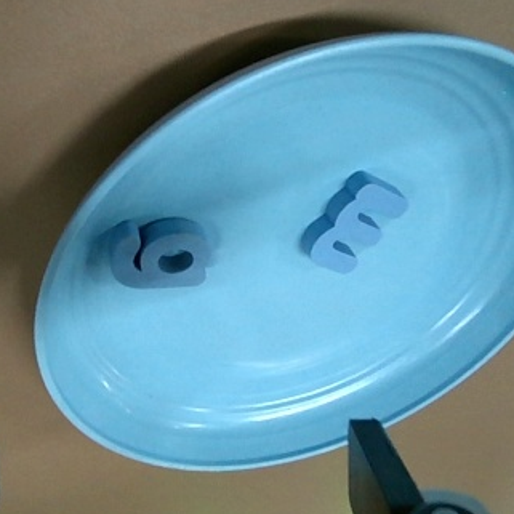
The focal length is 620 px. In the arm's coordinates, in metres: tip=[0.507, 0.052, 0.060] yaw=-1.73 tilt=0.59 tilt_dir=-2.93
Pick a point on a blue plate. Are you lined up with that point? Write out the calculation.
Blue plate: pixel (468, 138)
Where the gripper would land: (141, 291)
Error right in the image ≈ 0.116 m
Error up in the image ≈ 0.037 m
Image right, in the arm's axes = (cos(yaw), sin(yaw)) = (cos(-1.73), sin(-1.73)) = (-0.159, -0.987)
Image up, in the arm's axes = (-sin(yaw), cos(yaw)) = (0.987, -0.159)
Move = error right × image right + error up × image up = 0.116 × (-0.159, -0.987) + 0.037 × (0.987, -0.159) = (0.018, -0.120) m
New position = tip + move = (0.507, 0.052) + (0.018, -0.120) = (0.525, -0.068) m
Length of the move = √(0.018² + (-0.120)²) = 0.121 m
Lined up (within 0.02 m)? 0.121 ≥ 0.02, so no
